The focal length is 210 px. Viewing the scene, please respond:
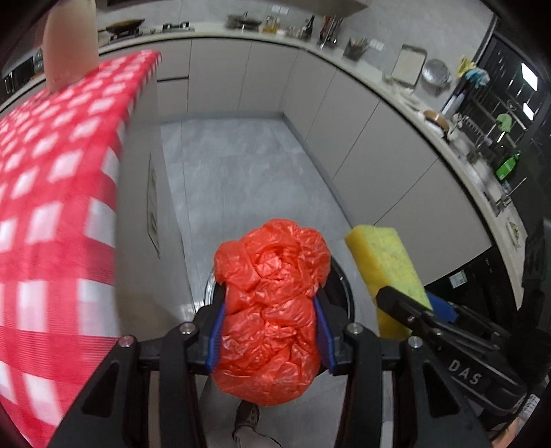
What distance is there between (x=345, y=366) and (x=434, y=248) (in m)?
1.022

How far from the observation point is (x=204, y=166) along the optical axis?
1.318 m

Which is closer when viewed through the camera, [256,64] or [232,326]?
[232,326]

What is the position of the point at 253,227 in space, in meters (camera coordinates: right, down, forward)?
(-0.084, -0.042, 1.167)

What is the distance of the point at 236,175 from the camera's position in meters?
1.335

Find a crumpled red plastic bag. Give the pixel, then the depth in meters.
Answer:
(269, 310), 0.089 meters

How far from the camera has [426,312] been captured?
0.327ft

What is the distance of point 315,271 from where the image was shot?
0.107m

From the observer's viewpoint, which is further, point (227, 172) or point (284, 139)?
point (284, 139)

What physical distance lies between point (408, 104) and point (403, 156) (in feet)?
1.206

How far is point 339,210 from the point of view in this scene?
54.68 inches

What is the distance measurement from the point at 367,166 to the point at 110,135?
3.934 feet

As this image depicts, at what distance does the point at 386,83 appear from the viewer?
0.998m

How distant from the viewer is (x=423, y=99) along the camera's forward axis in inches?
37.19

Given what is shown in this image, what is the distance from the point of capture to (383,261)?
14.9cm

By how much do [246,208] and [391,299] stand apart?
1133 millimetres

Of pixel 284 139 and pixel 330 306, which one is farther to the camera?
pixel 284 139

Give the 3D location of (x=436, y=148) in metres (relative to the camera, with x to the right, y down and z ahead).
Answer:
(0.723, -0.374, 0.632)
